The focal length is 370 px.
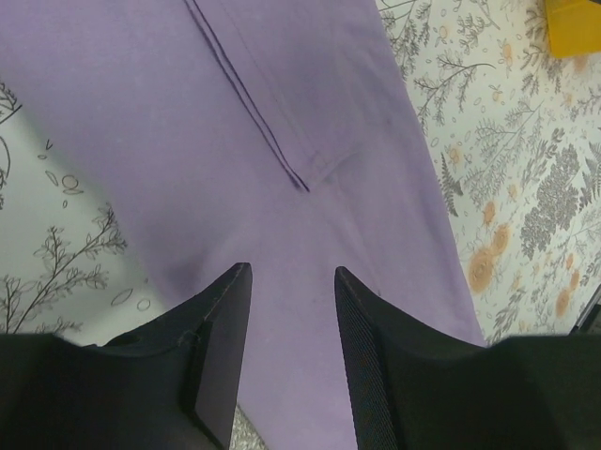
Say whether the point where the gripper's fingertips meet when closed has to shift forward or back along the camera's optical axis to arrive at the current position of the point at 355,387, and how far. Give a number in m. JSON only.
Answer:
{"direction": "back", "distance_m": 0.054}

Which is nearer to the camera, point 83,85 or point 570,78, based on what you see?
point 83,85

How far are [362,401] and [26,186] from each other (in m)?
0.152

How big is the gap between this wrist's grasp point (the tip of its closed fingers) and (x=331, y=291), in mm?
106

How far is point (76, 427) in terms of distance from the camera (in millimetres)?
39

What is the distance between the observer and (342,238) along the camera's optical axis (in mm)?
249

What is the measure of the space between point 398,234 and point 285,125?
0.413ft

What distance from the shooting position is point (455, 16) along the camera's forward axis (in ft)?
0.931

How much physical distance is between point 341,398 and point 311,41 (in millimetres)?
243

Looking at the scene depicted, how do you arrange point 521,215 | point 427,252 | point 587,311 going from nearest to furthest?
point 427,252 → point 521,215 → point 587,311

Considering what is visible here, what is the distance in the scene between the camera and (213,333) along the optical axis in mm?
86

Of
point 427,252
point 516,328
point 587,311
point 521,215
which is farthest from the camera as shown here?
point 587,311

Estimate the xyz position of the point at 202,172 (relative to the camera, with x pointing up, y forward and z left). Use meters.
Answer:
(0.029, 0.190, 0.047)

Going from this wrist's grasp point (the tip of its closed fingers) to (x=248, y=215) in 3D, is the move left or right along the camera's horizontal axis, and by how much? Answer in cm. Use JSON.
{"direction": "left", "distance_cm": 2.4}

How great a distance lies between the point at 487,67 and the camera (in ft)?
1.037

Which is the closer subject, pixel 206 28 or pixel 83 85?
pixel 83 85

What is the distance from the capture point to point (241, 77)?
0.637ft

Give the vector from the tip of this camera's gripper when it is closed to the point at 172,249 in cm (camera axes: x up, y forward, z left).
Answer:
(0.7, 3.6, 5.9)

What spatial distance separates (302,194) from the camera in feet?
0.744

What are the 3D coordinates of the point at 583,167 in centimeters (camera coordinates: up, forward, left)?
(7.7, 45.8, -36.6)

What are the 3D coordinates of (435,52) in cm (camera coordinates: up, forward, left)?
(13.3, 27.6, -10.7)

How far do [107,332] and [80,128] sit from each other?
0.310 ft

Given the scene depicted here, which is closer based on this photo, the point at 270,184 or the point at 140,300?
the point at 140,300

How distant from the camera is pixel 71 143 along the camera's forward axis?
0.513 feet

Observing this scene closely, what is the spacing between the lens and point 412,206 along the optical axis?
0.933ft

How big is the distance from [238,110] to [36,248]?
0.378 feet

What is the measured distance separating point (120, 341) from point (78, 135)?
0.394 feet
